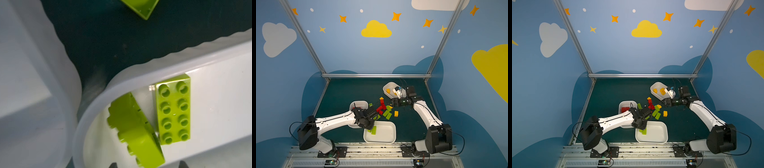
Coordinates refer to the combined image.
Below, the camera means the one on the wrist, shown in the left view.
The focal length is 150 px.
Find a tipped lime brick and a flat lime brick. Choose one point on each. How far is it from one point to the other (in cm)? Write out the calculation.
Tipped lime brick: at (136, 134), depth: about 13.0 cm
Flat lime brick: at (173, 111), depth: about 14.1 cm
Difference in the image plane: about 3.8 cm
Depth difference = 14.1 - 13.0 = 1.1 cm
Distance = sqrt(difference in the image plane^2 + depth difference^2) = sqrt(3.8^2 + 1.1^2) = 4.0 cm
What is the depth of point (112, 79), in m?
0.139
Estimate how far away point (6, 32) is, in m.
0.115
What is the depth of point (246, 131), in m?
0.187
